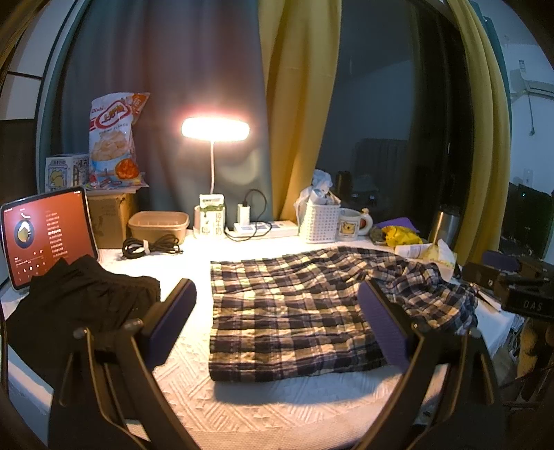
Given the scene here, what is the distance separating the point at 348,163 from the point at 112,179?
947 mm

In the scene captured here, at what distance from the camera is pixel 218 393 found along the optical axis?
18.2 cm

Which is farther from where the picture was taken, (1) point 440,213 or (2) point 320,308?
(1) point 440,213

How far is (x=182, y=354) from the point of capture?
22.5cm

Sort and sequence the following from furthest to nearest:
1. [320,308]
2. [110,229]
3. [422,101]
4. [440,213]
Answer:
[422,101] > [440,213] > [110,229] > [320,308]

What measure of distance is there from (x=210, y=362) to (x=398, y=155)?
1.191m

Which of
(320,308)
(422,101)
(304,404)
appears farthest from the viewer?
(422,101)

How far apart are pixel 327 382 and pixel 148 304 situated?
0.941 feet

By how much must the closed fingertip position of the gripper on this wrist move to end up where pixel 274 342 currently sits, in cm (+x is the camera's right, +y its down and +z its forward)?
(-0.3, 11.6, 11.7)

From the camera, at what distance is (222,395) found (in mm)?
182

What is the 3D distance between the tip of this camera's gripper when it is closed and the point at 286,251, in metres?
0.425

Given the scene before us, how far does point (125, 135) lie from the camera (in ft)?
1.439

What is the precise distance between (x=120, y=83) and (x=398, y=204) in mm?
1377

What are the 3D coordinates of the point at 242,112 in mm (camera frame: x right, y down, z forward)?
(-88, -291, 484)

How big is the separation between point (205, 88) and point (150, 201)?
376 mm

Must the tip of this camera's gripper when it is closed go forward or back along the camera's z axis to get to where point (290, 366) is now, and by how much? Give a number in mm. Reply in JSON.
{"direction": "forward", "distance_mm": 87}

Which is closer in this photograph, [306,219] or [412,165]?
[306,219]

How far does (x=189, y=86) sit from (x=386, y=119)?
37.17 inches

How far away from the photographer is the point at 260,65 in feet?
1.382

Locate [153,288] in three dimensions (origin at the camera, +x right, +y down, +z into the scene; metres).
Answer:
(-0.214, 0.108, 0.314)

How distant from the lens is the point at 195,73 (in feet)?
1.422

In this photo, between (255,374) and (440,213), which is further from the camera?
(440,213)

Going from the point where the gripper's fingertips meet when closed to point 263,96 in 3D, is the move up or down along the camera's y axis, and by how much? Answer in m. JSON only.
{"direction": "up", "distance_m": 0.365}

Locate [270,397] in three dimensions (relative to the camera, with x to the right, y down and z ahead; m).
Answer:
(-0.007, 0.198, 0.188)

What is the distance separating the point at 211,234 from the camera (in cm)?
57.9

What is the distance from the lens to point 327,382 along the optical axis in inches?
8.28

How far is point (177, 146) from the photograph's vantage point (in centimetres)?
51.7
